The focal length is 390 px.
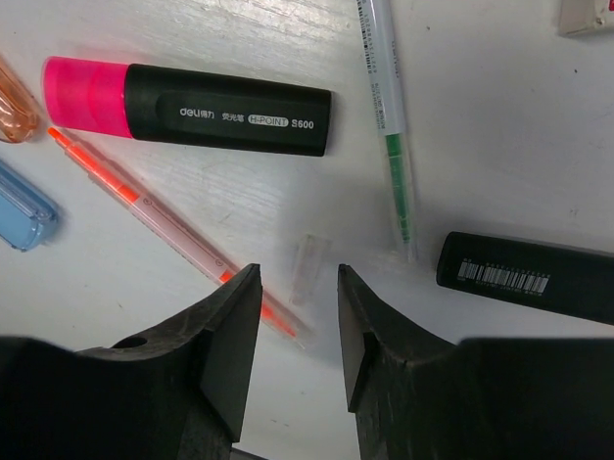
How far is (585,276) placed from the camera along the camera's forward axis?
5.45 inches

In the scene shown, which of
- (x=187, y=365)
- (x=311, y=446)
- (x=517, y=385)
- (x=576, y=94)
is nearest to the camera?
(x=517, y=385)

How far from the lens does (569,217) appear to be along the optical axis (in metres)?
0.144

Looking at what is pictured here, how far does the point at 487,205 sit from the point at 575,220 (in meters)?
0.034

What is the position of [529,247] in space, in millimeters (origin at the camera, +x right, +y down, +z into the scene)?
(84, 6, 143)

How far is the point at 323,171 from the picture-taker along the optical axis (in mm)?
152

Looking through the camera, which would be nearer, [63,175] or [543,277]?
[543,277]

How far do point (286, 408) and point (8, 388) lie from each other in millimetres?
193

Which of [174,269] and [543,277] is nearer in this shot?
[543,277]

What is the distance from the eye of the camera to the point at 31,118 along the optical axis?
15.6 centimetres

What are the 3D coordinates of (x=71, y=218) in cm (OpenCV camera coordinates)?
(-10.9, -0.5, 17.9)

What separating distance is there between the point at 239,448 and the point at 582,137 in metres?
0.233

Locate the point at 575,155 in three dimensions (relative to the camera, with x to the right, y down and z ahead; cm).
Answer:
(9.7, -2.7, 13.5)

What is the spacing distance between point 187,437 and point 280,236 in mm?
102

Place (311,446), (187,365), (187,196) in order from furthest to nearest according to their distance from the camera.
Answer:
(311,446)
(187,196)
(187,365)

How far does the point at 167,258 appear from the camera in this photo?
180 mm

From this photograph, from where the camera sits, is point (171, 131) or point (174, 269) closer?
point (171, 131)

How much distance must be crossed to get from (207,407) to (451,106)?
0.122m

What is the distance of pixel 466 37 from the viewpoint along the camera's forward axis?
12.6 cm

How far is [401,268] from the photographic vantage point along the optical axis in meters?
0.164

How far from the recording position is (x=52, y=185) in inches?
6.81

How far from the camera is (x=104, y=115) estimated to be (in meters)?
0.140

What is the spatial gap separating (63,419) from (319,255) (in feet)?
0.427
